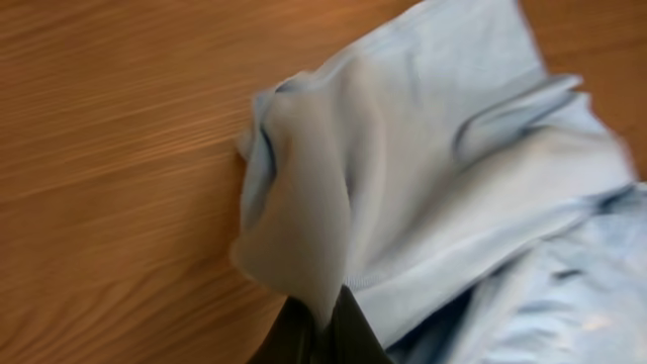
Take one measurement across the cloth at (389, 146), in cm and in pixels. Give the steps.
Actual size ≈ 27.4 cm
Edge pixels: (305, 73), (532, 271)
Size in pixels = √((532 - 305)² + (271 - 73)²) = 301 px
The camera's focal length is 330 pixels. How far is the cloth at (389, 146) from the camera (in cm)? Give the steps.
Depth = focal length · actual size / size in pixels = 330 · 27.4 / 301 = 30.0 cm
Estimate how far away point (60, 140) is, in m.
0.269
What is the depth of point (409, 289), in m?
0.277
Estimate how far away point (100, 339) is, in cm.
27.0
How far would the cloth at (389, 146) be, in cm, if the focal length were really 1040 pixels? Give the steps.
Depth = focal length · actual size / size in pixels = 1040 · 27.4 / 301 = 94.7 cm
